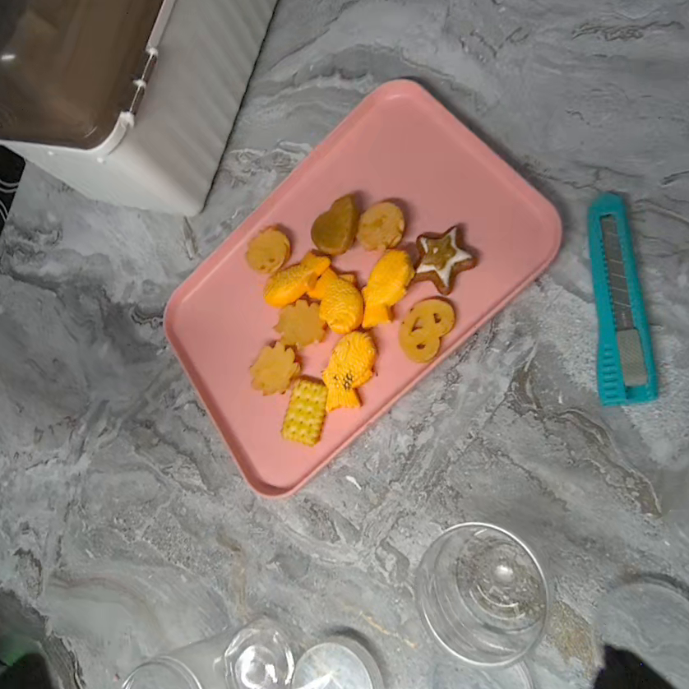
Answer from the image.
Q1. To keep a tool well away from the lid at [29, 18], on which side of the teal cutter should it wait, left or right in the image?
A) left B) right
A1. B)

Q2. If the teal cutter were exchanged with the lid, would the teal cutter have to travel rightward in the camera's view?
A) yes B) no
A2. B)

